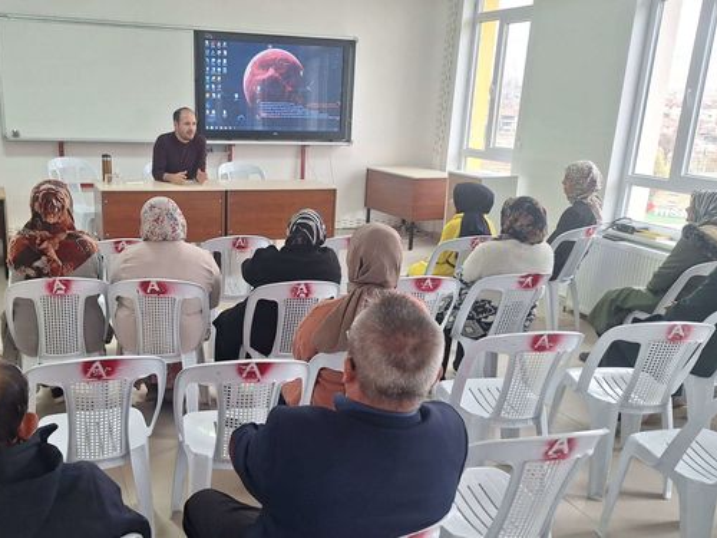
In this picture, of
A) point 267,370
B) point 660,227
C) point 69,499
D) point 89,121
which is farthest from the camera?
point 89,121

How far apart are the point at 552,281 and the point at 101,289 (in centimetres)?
278

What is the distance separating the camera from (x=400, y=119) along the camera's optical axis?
729 centimetres

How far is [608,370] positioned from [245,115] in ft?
15.3

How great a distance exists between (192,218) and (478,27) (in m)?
4.02

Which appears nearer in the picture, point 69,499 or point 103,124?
point 69,499

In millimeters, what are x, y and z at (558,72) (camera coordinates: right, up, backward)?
(1630, 1606, -5318)

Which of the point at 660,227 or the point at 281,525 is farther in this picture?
the point at 660,227

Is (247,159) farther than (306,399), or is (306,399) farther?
(247,159)

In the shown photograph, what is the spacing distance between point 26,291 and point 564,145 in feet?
14.0

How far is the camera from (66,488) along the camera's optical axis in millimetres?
1117

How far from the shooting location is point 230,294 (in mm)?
3649

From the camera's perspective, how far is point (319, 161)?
700 cm

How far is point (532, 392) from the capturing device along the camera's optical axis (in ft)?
7.79

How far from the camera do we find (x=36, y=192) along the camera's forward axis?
8.91 ft

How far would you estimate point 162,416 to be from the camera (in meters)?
2.97

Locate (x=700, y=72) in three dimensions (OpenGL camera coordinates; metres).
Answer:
(2.34, 1.35, -4.52)

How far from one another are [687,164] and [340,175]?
11.7 feet

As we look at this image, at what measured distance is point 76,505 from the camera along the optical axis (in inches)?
44.2

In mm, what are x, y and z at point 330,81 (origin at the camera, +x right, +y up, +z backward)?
(-296, 1964, -6685)

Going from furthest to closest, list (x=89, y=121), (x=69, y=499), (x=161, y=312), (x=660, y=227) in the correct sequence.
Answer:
(x=89, y=121) → (x=660, y=227) → (x=161, y=312) → (x=69, y=499)

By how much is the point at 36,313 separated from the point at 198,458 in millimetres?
1116

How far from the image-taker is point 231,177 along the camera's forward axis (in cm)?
592
